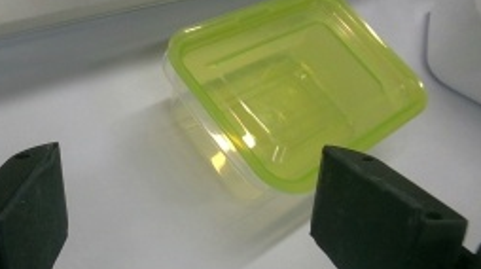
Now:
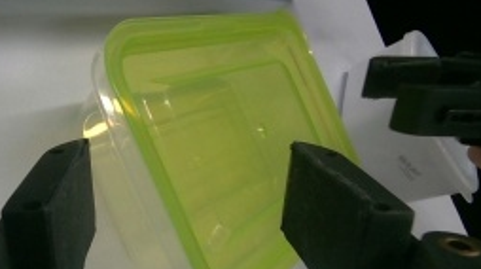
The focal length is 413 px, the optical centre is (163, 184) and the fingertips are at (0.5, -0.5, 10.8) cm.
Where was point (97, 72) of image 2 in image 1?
[169, 73]
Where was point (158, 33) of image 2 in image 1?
[204, 32]
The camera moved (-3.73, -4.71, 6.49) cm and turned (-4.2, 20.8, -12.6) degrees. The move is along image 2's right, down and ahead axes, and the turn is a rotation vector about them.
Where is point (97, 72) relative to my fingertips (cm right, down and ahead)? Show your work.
Same point in image 1: (169, 73)
Lens distortion: small
Without the rotation = (169, 73) rotated by (4.2, -20.8, 12.6) degrees = (43, 20)
Parallax in x = 43 − 97 = -54 px
Pixels from centre = 43 − 163 = -120 px
Depth = (focal length × move right − pixels from centre × move ahead) ÷ parallax = (413 × (-3.73) − (-120) × 6.49) ÷ (-54) = (-1540.49 − (-778.8)) ÷ (-54) = -761.69 ÷ (-54) = 14.1 cm
Right of the camera = (x − centre x) × depth ÷ focal length = (97 − 163) × 14.1 ÷ 413 = -2.3 cm
Down from the camera = (y − centre y) × depth ÷ focal length = (72 − 184) × 14.1 ÷ 413 = -3.8 cm
From the fingertips = (right, down, depth) − fingertips = (-2.3, -3.8, 14.1) − (0.5, -0.5, 10.8) = (-2.8, -3.3, 3.3) cm
Between the fingers? no
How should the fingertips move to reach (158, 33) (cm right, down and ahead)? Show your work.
Same point in image 1: (204, 32)
Lens distortion: small
Without the rotation = (204, 32) rotated by (4.2, -20.8, 12.6) degrees = (90, -10)
Parallax in x = 90 − 158 = -68 px
Pixels from centre = 90 − 163 = -73 px
Depth = (focal length × move right − pixels from centre × move ahead) ÷ parallax = (413 × (-3.73) − (-73) × 6.49) ÷ (-68) = (-1540.49 − (-473.77)) ÷ (-68) = -1066.72 ÷ (-68) = 15.7 cm
Right of the camera = (x − centre x) × depth ÷ focal length = (158 − 163) × 15.7 ÷ 413 = -0.2 cm
Down from the camera = (y − centre y) × depth ÷ focal length = (33 − 184) × 15.7 ÷ 413 = -5.7 cm
From the fingertips = (right, down, depth) − fingertips = (-0.2, -5.7, 15.7) − (0.5, -0.5, 10.8) = (-0.7, -5.2, 4.9) cm
Between the fingers? no
